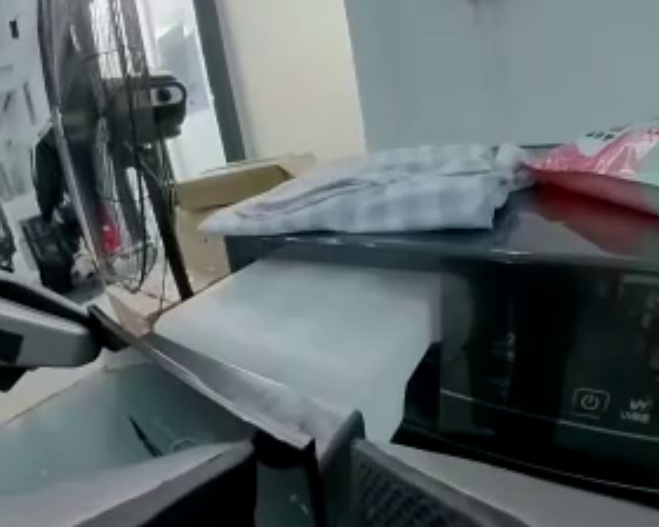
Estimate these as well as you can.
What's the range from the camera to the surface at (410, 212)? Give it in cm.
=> 21.3 cm
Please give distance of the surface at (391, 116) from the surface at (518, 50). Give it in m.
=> 0.365 m
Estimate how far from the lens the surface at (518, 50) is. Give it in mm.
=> 703 mm
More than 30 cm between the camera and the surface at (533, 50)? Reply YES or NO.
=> YES
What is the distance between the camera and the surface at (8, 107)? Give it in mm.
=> 3155 mm
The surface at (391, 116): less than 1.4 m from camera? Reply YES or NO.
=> YES
